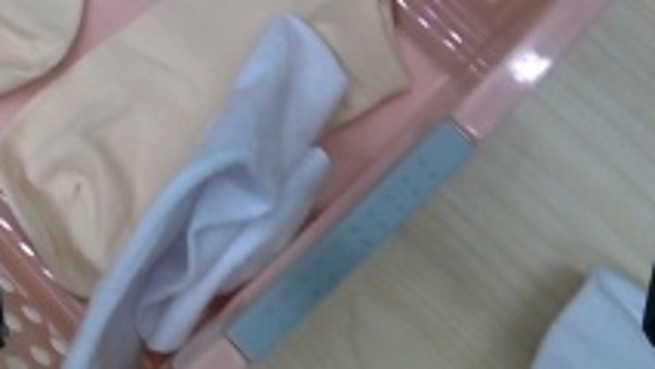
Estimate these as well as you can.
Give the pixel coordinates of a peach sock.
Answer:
(152, 109)
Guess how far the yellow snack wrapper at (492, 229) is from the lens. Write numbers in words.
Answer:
not in the image
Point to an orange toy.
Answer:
not in this picture
